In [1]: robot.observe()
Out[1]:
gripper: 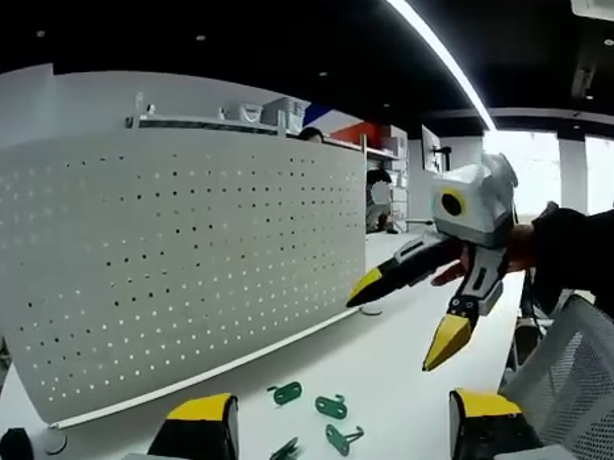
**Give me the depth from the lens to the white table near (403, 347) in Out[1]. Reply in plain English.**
The white table near (403, 347) in Out[1] is at a depth of 0.440 m.

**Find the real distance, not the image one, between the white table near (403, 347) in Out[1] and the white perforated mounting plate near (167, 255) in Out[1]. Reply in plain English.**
The white perforated mounting plate near (167, 255) in Out[1] lies at a distance from the white table near (403, 347) in Out[1] of about 0.413 m.

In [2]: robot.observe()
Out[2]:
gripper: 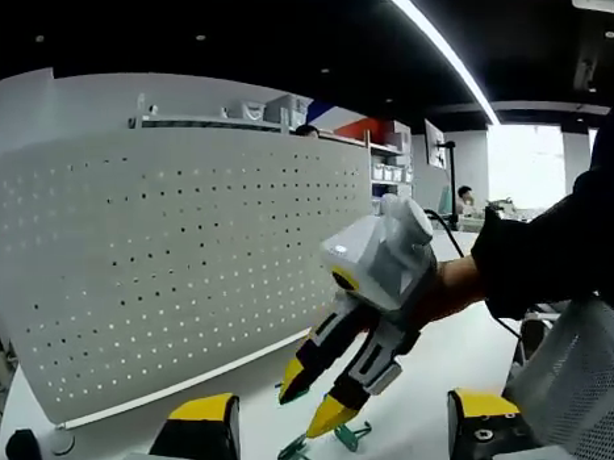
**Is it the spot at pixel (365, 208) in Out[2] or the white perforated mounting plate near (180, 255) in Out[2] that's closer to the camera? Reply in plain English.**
When the spot at pixel (365, 208) in Out[2] and the white perforated mounting plate near (180, 255) in Out[2] are compared by distance to the camera, the closer is the white perforated mounting plate near (180, 255) in Out[2].

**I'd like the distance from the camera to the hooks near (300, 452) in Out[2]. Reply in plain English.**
The range from the camera to the hooks near (300, 452) in Out[2] is 0.227 m.

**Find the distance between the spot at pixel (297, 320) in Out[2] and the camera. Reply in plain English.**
Relative to the camera, the spot at pixel (297, 320) in Out[2] sits at a depth of 0.501 m.

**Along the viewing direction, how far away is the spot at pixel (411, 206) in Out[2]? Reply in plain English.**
The z-distance from the camera to the spot at pixel (411, 206) in Out[2] is 0.180 m.

